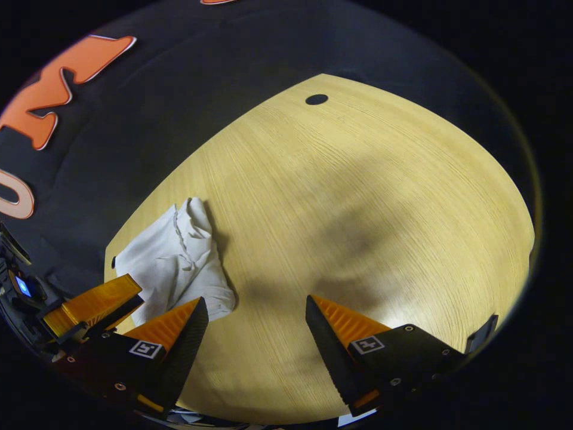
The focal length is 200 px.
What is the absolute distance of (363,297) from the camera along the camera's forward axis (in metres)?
0.179

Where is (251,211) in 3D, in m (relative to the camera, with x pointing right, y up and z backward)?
(-0.055, 0.006, -0.296)

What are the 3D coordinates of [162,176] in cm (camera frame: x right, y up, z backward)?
(-37.5, 14.0, -48.7)

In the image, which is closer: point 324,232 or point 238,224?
point 324,232

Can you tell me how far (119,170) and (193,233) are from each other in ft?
1.317

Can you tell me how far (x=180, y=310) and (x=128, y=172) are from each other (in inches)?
20.70

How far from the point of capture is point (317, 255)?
0.224 meters

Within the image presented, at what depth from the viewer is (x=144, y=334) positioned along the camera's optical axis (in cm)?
6.7

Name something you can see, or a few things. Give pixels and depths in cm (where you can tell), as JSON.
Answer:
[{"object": "table", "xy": [357, 197], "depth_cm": 23.4}, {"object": "trousers", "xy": [172, 263]}, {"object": "lit screen", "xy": [22, 286]}]

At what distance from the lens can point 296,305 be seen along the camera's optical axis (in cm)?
20.5

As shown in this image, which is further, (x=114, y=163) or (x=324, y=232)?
(x=114, y=163)

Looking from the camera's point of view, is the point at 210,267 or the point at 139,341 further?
the point at 210,267

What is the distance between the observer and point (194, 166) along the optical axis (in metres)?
0.444

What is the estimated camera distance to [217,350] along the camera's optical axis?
0.679 feet

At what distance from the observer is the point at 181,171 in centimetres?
47.0

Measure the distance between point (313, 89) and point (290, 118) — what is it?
0.147 meters

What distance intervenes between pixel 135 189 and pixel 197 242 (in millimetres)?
434

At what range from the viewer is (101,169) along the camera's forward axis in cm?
32.9
